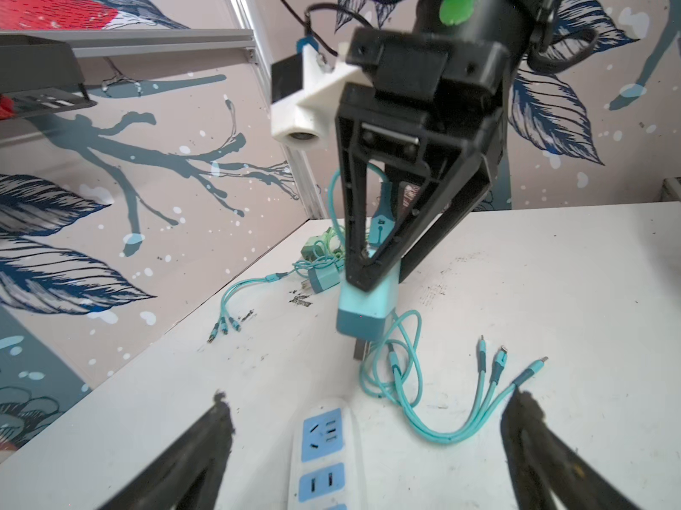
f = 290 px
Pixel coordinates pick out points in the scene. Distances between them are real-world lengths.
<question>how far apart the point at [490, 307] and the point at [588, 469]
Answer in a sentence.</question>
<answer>I get 28 centimetres.</answer>
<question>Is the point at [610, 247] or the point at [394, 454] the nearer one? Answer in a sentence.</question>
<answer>It looks like the point at [394, 454] is nearer.</answer>
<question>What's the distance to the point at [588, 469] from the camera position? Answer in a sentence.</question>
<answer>It's about 6 centimetres away.</answer>
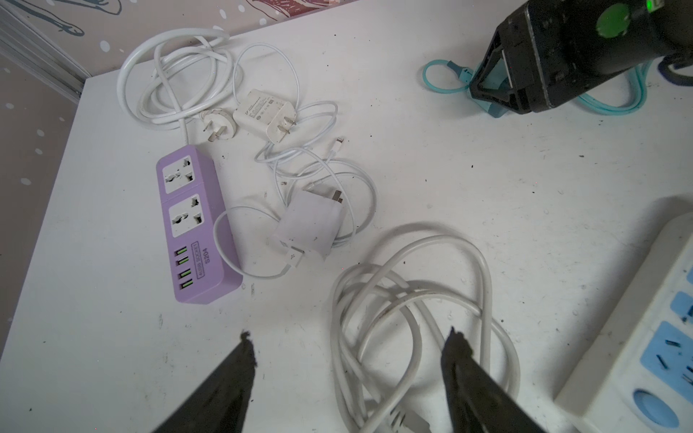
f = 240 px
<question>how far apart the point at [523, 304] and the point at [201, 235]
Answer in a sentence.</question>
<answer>I get 29 centimetres.</answer>
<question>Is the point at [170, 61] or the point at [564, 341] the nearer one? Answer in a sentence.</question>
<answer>It looks like the point at [564, 341] is nearer.</answer>
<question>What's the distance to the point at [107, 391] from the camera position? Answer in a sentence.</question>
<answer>It's about 23 centimetres away.</answer>
